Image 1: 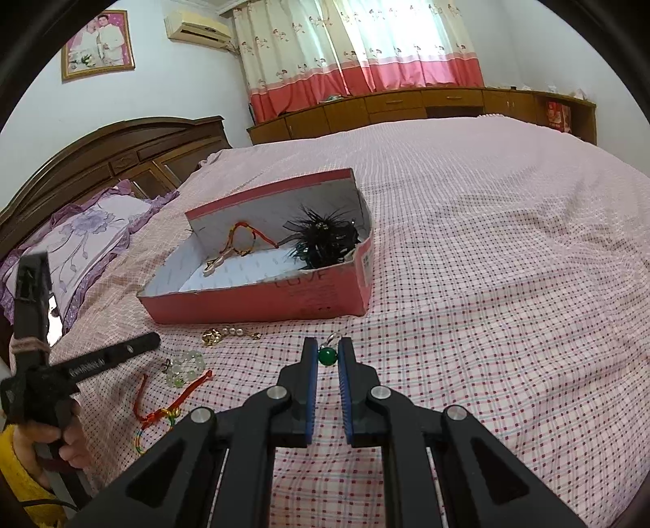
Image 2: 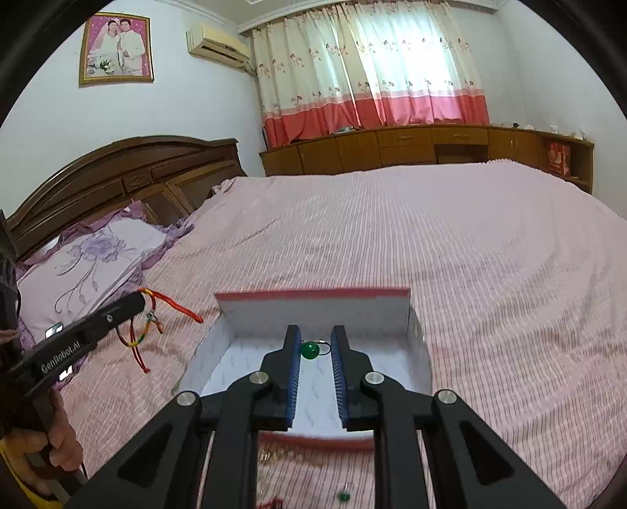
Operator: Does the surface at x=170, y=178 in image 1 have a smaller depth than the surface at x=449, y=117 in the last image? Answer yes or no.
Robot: Yes
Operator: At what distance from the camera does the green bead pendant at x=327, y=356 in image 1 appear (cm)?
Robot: 12.0
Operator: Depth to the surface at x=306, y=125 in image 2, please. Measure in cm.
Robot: 205.5
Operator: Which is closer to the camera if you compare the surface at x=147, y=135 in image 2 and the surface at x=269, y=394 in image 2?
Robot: surface at x=269, y=394 in image 2
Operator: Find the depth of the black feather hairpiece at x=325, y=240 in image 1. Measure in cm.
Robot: 25.2
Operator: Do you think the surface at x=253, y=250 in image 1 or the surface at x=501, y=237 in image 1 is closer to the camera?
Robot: surface at x=501, y=237 in image 1
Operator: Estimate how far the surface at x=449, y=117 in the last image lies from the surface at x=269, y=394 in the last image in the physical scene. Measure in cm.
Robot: 273.8
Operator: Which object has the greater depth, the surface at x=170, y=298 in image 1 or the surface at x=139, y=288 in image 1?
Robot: surface at x=139, y=288 in image 1
